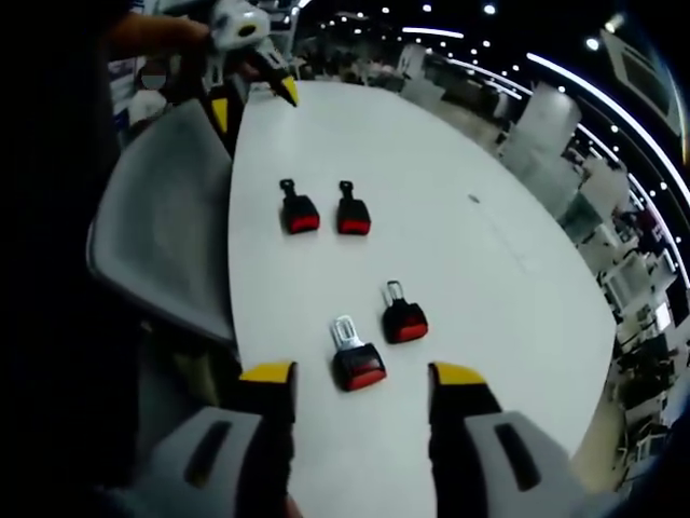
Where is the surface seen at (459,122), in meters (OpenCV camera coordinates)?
(2.387, -3.147, 3.959)

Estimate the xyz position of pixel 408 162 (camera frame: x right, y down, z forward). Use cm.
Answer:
(15.8, -28.9, 59.2)

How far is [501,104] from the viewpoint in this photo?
3314mm

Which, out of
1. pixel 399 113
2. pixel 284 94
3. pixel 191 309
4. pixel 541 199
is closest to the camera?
pixel 191 309

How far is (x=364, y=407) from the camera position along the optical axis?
216 millimetres

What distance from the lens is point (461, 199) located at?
1.748 feet

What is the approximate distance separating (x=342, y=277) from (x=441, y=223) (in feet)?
0.836

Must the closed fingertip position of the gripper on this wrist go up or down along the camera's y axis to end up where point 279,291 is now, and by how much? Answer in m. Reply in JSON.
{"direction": "up", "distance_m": 0.026}

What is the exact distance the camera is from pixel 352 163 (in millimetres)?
519

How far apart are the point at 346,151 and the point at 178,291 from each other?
524mm

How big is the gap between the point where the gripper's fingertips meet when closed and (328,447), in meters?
0.144

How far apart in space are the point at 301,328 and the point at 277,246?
0.431ft

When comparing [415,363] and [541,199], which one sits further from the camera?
[541,199]

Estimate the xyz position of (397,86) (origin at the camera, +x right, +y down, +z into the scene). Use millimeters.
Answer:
(1026, -4055, 4002)

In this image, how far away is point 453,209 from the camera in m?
0.487

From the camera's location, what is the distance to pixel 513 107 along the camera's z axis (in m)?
3.183

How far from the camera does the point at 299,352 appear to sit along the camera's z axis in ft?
0.793

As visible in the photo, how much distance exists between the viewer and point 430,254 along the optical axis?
1.244ft

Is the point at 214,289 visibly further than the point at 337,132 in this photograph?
No

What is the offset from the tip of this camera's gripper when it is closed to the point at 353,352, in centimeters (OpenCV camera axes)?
(-0.3, 3.2, 10.5)

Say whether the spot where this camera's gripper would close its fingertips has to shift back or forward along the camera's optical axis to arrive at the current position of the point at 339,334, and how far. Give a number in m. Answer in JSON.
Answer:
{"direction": "forward", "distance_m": 0.137}

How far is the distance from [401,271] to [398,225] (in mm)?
106

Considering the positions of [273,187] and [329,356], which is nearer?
[329,356]

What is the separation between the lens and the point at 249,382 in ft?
0.259

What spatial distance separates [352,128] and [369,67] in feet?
16.233

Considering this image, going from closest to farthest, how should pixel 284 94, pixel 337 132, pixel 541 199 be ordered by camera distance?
pixel 284 94, pixel 337 132, pixel 541 199

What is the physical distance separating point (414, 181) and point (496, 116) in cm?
534.1
